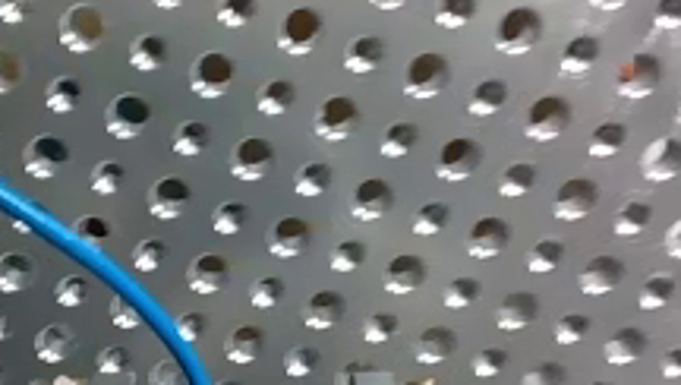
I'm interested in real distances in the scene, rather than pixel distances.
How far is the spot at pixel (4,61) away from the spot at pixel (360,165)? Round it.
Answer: 8cm
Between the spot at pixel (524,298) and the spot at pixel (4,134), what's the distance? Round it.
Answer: 12cm
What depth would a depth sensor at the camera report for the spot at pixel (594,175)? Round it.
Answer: 22cm
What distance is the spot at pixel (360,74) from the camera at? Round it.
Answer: 21cm
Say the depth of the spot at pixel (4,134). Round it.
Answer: 20cm
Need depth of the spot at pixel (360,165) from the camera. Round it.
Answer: 21cm
